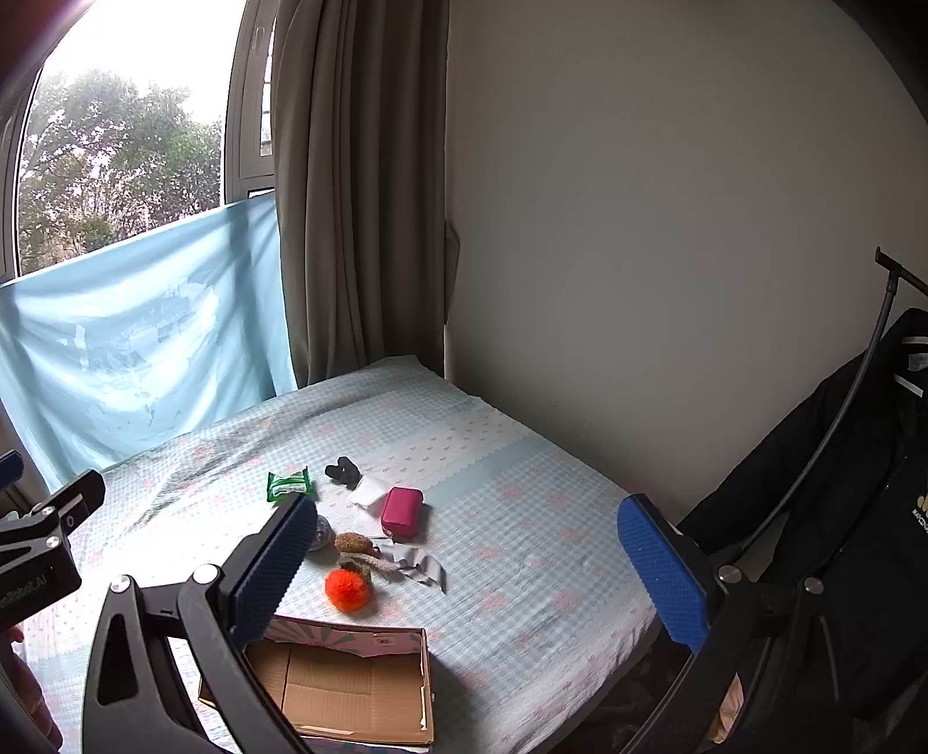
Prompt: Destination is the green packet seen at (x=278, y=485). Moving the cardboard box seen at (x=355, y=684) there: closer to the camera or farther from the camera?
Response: farther

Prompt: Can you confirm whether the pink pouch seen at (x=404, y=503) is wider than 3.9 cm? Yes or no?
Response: yes

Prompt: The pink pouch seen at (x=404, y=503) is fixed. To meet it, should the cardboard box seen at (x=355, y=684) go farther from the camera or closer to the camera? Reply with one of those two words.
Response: farther

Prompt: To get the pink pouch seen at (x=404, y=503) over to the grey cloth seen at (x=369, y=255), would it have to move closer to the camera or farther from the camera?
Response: farther

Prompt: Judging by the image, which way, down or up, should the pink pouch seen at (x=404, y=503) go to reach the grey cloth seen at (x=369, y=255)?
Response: up

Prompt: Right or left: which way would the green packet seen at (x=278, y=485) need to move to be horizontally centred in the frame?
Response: right

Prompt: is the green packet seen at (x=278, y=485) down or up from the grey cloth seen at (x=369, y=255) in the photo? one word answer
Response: down

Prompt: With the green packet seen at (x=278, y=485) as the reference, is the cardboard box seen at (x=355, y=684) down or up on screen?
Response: down

